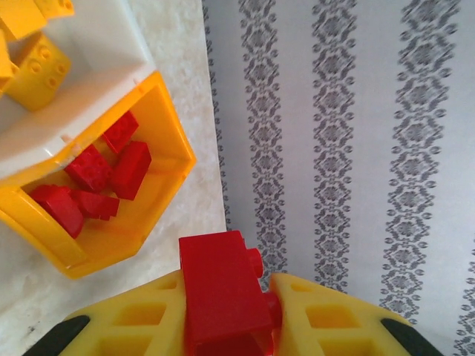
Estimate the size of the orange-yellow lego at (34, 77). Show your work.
Actual span ≈ 5.8 cm
Edges: (18, 101), (56, 47)
Span in the image = √((56 − 18)² + (101 − 47)²) = 66 px
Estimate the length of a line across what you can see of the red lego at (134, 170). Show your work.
Actual span ≈ 3.5 cm
Edges: (117, 163), (144, 175)
Span in the image = √((144 − 117)² + (175 − 163)²) = 30 px
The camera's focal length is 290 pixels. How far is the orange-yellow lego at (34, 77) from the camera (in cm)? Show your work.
Depth = focal length × actual span / span in the image = 290 × 5.8 / 66 = 25.5 cm
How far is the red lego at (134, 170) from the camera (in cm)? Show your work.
Depth = focal length × actual span / span in the image = 290 × 3.5 / 30 = 33.8 cm
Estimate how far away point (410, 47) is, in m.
0.44
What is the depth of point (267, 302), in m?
0.08
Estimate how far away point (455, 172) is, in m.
0.47
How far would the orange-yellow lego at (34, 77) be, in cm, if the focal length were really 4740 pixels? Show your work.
Depth = focal length × actual span / span in the image = 4740 × 5.8 / 66 = 416.5 cm
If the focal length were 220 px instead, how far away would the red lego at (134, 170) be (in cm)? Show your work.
Depth = focal length × actual span / span in the image = 220 × 3.5 / 30 = 25.7 cm
